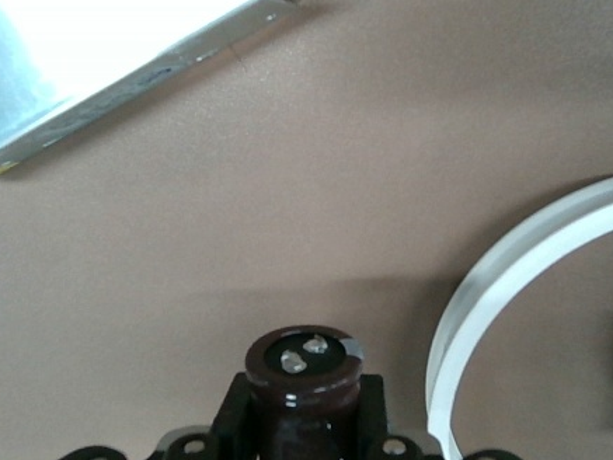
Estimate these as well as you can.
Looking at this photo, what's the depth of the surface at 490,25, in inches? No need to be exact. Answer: Roughly 6 in
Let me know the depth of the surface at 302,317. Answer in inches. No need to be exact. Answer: Roughly 8 in
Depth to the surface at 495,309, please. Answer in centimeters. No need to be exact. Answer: Roughly 15 cm
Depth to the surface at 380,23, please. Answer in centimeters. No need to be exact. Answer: Roughly 16 cm
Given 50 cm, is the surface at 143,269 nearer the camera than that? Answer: Yes
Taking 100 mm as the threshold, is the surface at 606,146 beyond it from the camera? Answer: Yes
